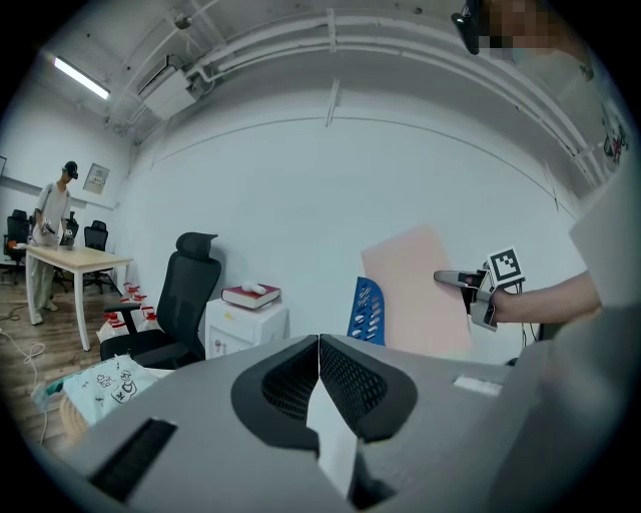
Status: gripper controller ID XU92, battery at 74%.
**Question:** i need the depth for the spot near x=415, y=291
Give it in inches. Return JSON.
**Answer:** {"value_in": 14}

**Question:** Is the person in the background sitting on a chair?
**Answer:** No, the person in the background is standing.

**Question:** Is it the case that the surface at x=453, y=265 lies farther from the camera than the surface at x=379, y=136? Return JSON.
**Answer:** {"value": false}

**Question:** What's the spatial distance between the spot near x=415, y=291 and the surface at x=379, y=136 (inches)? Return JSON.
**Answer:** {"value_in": 40}

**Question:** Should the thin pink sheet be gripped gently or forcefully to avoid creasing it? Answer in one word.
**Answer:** Gently

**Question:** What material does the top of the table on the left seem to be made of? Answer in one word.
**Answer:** Wood

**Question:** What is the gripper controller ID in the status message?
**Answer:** It is XU92.

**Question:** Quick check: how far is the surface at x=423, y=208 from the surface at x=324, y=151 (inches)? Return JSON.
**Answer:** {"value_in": 28}

